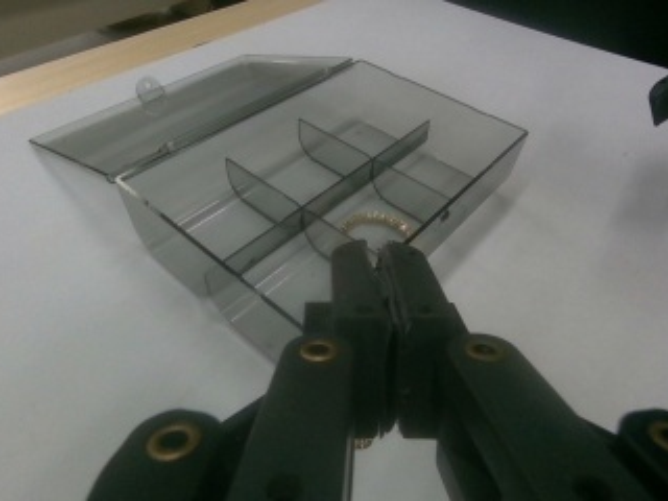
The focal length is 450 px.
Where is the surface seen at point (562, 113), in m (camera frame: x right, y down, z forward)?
(0.181, -0.108, 0.360)

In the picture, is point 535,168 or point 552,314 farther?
point 535,168

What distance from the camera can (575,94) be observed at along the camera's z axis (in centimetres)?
38.3

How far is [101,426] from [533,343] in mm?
189

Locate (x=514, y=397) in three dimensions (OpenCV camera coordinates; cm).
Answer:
(2.4, 2.0, 6.1)

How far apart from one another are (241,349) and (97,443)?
64mm

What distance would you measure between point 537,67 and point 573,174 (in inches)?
6.34

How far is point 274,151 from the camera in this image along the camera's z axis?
297 millimetres

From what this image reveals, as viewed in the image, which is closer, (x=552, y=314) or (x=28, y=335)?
(x=28, y=335)

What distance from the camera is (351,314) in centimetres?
8.0

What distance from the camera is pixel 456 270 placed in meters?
0.240

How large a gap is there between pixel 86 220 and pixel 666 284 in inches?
12.52

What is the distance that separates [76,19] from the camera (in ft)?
4.544

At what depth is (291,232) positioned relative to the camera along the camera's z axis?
0.231 meters

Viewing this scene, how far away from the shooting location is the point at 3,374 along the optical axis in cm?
18.4

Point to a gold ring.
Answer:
(376, 218)

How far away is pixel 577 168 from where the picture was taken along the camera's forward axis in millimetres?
312

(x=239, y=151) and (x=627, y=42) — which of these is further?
(x=627, y=42)
